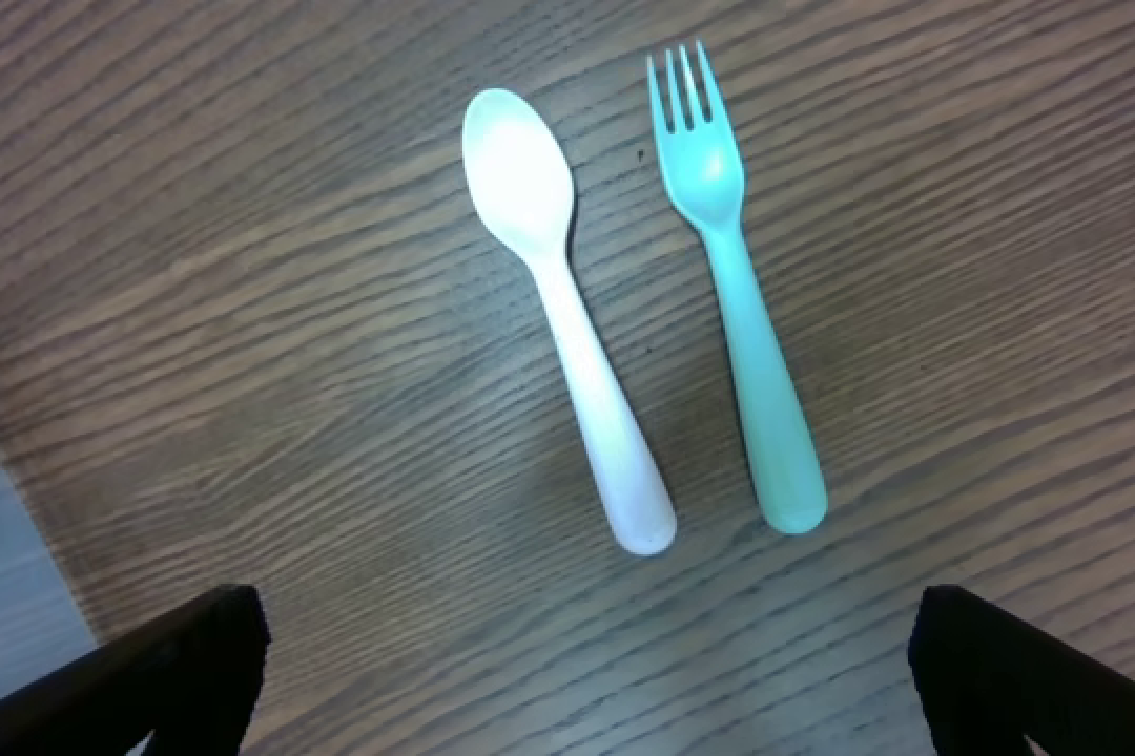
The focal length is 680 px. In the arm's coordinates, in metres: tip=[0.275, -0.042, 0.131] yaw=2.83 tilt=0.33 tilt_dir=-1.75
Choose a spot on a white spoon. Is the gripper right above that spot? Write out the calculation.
White spoon: at (522, 185)
Spot straight below the gripper: (597, 438)
Offset right in the picture ≈ -0.025 m
Offset up in the picture ≈ 0.082 m
Picture right, in the arm's axes = (cos(yaw), sin(yaw)) = (cos(2.83), sin(2.83)) = (-0.952, 0.307)
Picture up, in the arm's axes = (-sin(yaw), cos(yaw)) = (-0.307, -0.952)
Move = offset right × picture right + offset up × picture up = -0.025 × (-0.952, 0.307) + 0.082 × (-0.307, -0.952) = (-0.001, -0.086) m
Goal = tip + move = (0.275, -0.042) + (-0.001, -0.086) = (0.274, -0.128) m
Length of the move = √((-0.001)² + (-0.086)²) = 0.086 m
Lined up (within 0.02 m)? 0.086 ≥ 0.02, so no
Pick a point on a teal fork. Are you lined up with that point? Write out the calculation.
Teal fork: at (694, 145)
Spot straight below the gripper: (597, 438)
Offset right in the picture ≈ 0.029 m
Offset up in the picture ≈ 0.095 m
Picture right, in the arm's axes = (cos(yaw), sin(yaw)) = (cos(2.83), sin(2.83)) = (-0.952, 0.307)
Picture up, in the arm's axes = (-sin(yaw), cos(yaw)) = (-0.307, -0.952)
Move = offset right × picture right + offset up × picture up = 0.029 × (-0.952, 0.307) + 0.095 × (-0.307, -0.952) = (-0.057, -0.082) m
Goal = tip + move = (0.275, -0.042) + (-0.057, -0.082) = (0.218, -0.124) m
Length of the move = √((-0.057)² + (-0.082)²) = 0.100 m
Lined up (within 0.02 m)? 0.100 ≥ 0.02, so no
